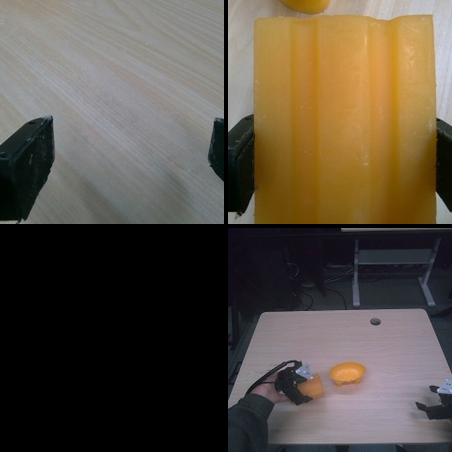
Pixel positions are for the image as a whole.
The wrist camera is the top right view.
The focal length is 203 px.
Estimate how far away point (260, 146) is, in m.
0.08
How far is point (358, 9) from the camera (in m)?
0.16
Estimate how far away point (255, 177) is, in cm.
7.6
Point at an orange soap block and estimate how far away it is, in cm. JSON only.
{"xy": [343, 121], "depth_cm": 7.3}
